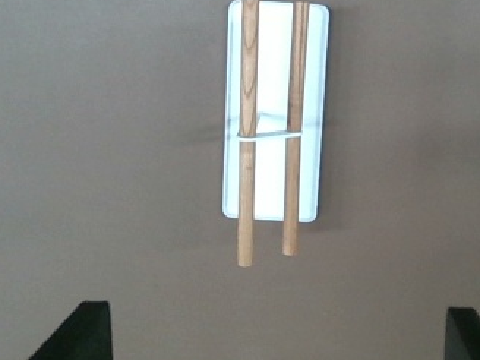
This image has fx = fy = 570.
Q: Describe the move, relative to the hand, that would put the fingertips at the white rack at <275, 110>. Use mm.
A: Left: 29 millimeters; up: 41 millimeters; forward: 400 millimeters.
